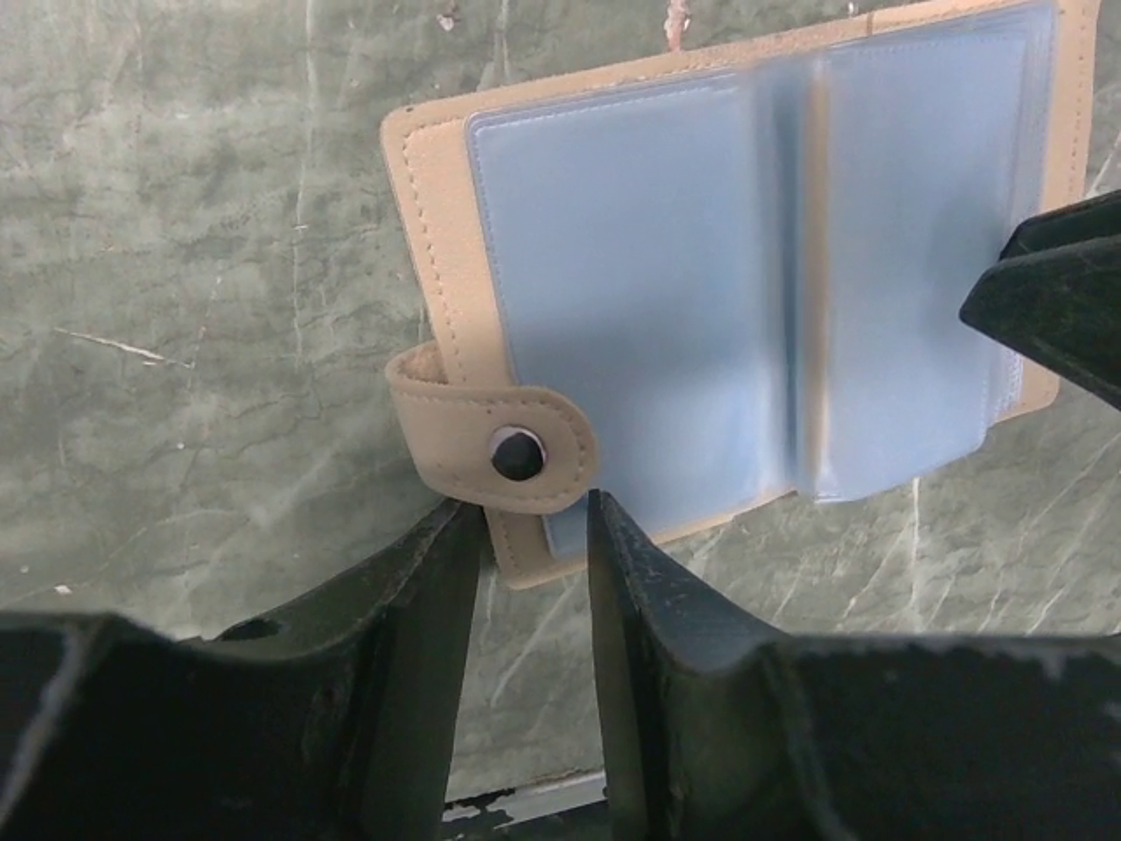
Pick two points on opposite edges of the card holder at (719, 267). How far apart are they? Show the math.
Real span ≈ 10.4 cm
Opposite edges: (713, 49), (803, 492)
Span in the image = √((803 − 713)² + (492 − 49)²) = 452 px
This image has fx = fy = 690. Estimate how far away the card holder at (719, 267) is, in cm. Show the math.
Distance = focal length × real span / span in the image = 690 × 10.4 / 452 = 15.9 cm
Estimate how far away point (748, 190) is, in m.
0.142
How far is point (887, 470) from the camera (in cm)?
16.9
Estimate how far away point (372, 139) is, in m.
0.121
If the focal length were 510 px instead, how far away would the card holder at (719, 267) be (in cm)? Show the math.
Distance = focal length × real span / span in the image = 510 × 10.4 / 452 = 11.7 cm
